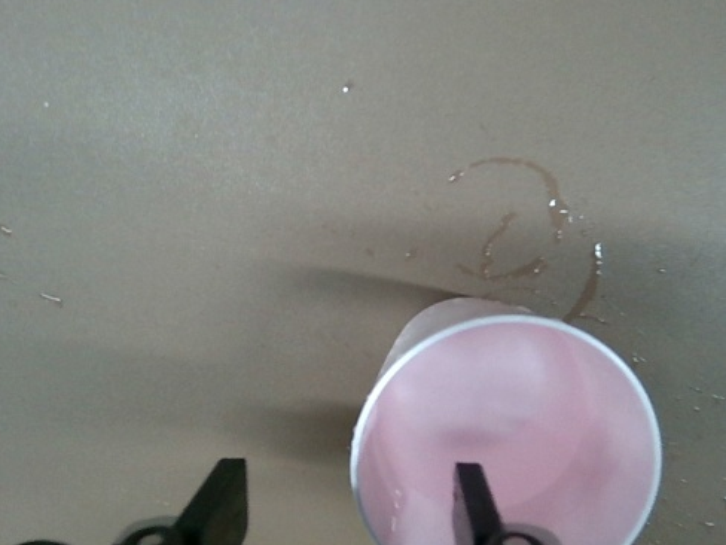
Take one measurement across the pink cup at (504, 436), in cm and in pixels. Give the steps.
Physical size ~ 7.4 cm
Edge pixels: (352, 469), (650, 406)
Size in pixels = sqrt((650 - 352)**2 + (469 - 406)**2) = 305 px
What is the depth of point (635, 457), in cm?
14.8
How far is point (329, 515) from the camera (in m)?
0.23
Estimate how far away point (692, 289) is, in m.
0.22
